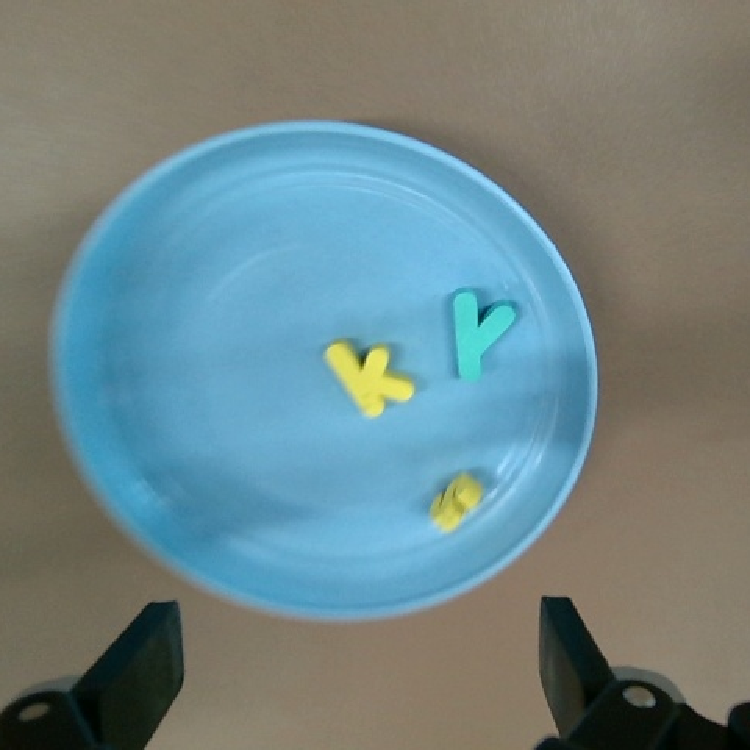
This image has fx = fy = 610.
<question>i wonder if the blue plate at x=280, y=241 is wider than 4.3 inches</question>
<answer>yes</answer>
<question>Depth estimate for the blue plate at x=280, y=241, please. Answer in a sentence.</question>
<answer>The camera is 8.5 inches from the blue plate at x=280, y=241.</answer>
